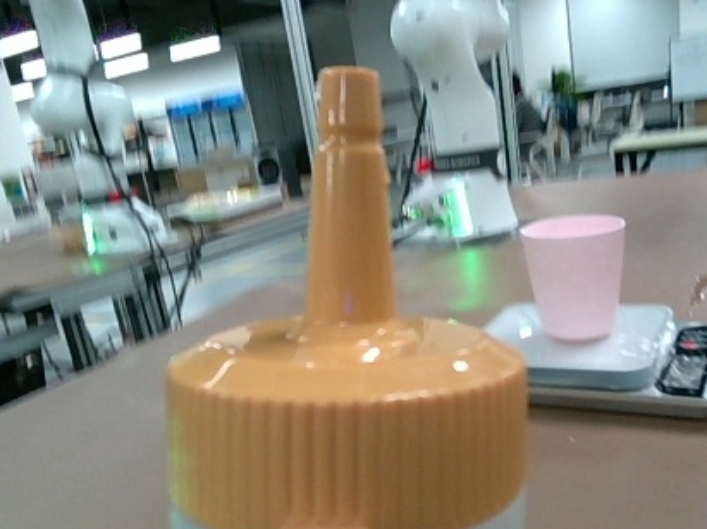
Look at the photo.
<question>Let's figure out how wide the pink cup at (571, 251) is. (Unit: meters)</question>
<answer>0.065 m</answer>
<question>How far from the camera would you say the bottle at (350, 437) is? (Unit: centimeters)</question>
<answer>7.9 cm</answer>
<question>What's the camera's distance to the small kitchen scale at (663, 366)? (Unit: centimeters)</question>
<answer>47.7 cm</answer>
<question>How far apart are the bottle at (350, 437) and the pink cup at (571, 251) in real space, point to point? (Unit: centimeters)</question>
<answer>41.2 cm</answer>
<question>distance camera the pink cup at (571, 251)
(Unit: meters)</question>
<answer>0.471 m</answer>
